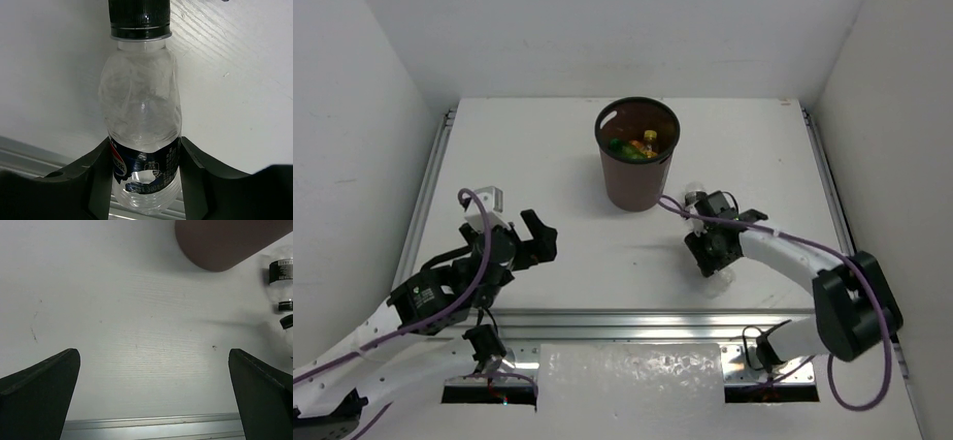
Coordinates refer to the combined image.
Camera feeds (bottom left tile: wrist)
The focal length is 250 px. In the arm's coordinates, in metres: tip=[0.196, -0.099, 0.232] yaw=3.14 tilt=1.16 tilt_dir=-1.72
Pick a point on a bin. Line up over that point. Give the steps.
Bin: at (244, 221)
Spot straight below the gripper: (106, 376)
Gap right in the image: about 0.155 m
Gap up in the image: about 0.198 m
Image right, in the arm's axes = (cos(yaw), sin(yaw)) = (cos(3.14), sin(3.14)) = (-1.000, 0.002)
Image up, in the arm's axes = (-sin(yaw), cos(yaw)) = (-0.002, -1.000)
Move = gap right * image right + gap up * image up = 0.155 * (-1.000, 0.002) + 0.198 * (-0.002, -1.000) = (-0.155, -0.198) m
Goal = tip + move = (0.196, -0.099) + (-0.155, -0.198) = (0.041, -0.297) m
Distance to move = sqrt((-0.155)^2 + (-0.198)^2) = 0.251 m
Lined up already (within 0.02 m)? 0.251 >= 0.02, so no
